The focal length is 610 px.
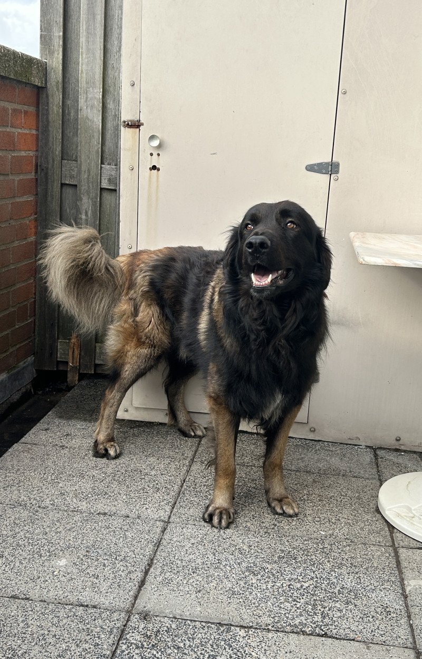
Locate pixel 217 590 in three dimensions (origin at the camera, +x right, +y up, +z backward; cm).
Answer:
(2, -97, -226)

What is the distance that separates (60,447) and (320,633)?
1.90 m

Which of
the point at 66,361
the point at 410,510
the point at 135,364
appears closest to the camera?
the point at 410,510

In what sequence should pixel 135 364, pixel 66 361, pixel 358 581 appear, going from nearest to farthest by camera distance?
pixel 358 581
pixel 135 364
pixel 66 361

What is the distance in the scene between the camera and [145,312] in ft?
11.2

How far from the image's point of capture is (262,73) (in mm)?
3348

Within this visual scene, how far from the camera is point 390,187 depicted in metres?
3.41

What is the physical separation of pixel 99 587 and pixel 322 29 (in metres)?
2.92

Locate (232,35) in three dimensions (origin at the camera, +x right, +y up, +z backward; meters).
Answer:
(0.12, 1.61, -3.32)

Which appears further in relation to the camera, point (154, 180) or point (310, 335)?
point (154, 180)

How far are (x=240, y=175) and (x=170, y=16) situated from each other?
938mm

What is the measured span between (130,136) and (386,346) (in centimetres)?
193

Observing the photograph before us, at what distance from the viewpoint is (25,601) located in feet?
7.00

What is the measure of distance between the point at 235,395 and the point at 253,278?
57 cm

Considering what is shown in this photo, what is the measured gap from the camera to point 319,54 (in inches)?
129

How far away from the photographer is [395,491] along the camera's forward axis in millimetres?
3018

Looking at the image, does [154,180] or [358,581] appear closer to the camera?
[358,581]

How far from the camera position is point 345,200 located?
345 cm

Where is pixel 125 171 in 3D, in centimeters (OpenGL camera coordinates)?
(-51, 94, -360)

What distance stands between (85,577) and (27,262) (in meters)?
2.56

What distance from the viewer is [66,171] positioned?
4.29 meters

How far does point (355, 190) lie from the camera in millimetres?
3430
